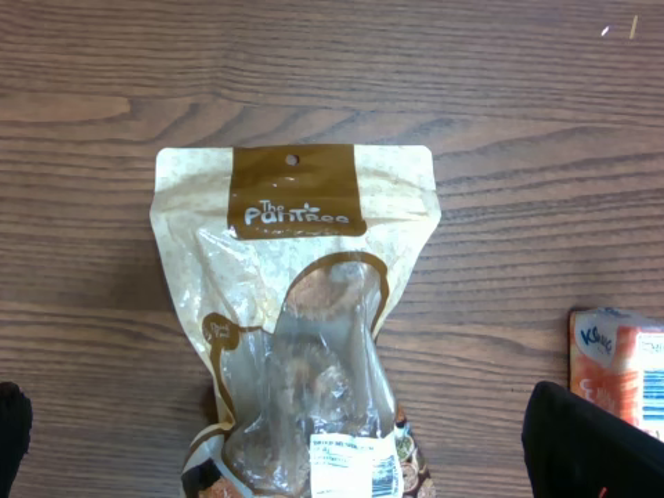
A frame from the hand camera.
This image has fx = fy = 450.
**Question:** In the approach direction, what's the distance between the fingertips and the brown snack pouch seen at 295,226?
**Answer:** Roughly 13.8 cm.

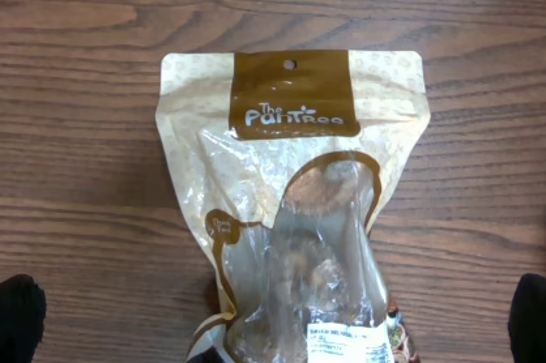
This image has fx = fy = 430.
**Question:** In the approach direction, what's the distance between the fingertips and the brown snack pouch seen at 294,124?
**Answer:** Roughly 13.9 cm.

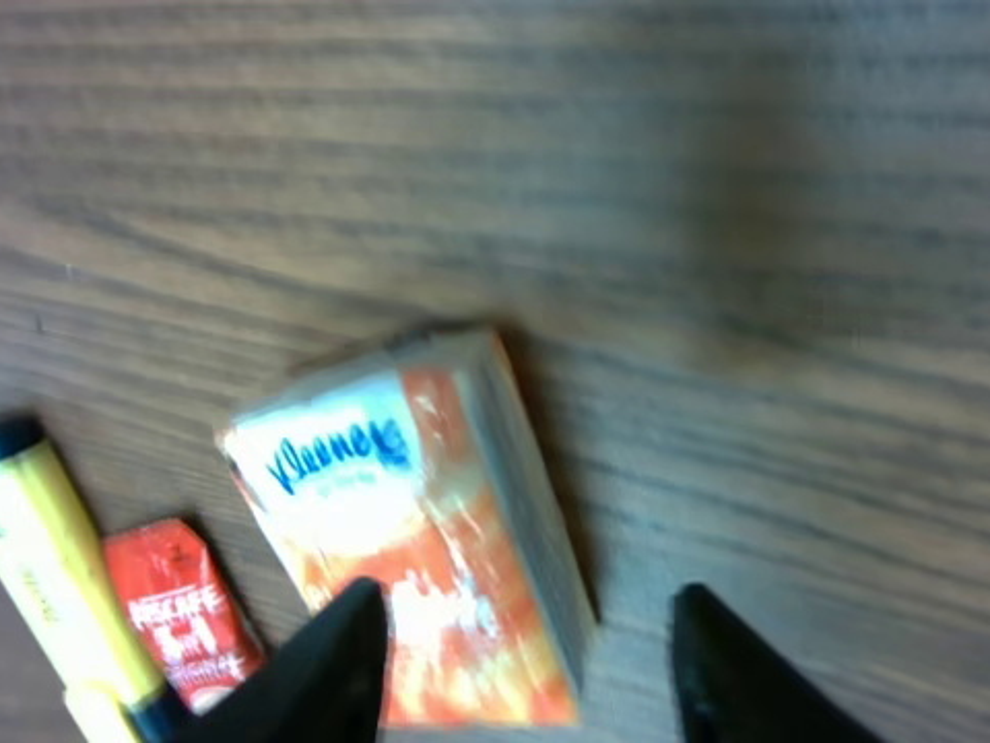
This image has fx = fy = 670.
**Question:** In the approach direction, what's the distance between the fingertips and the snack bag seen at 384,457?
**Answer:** Roughly 1.9 cm.

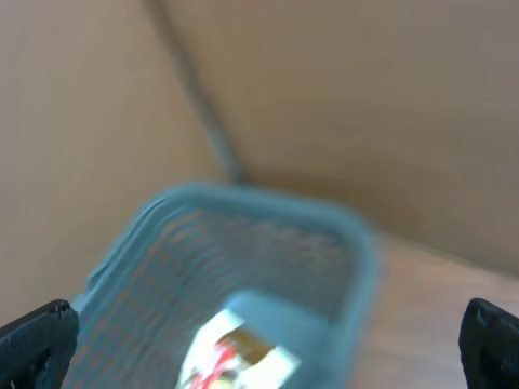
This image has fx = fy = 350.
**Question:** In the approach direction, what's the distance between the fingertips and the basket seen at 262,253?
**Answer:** Roughly 33.2 cm.

